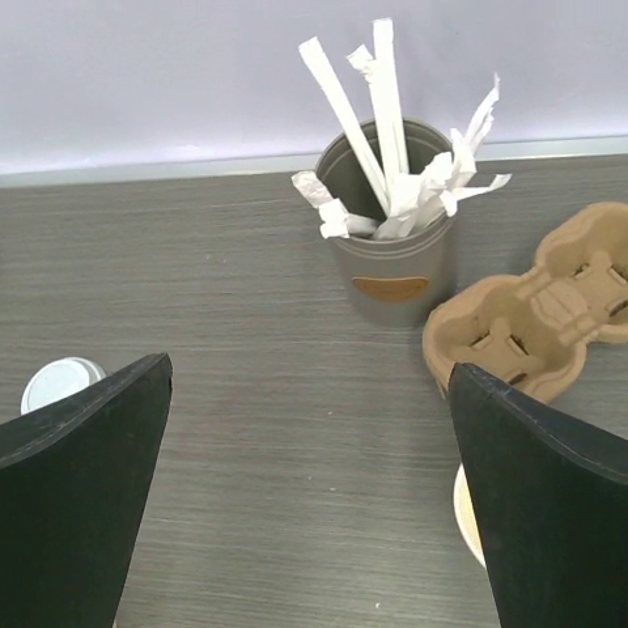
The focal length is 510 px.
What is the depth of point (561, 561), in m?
0.08
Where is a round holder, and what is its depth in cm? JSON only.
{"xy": [398, 280], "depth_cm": 37.5}
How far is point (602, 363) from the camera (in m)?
0.42
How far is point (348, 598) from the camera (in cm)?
38.9
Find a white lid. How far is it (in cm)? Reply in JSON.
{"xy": [67, 376], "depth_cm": 50.5}
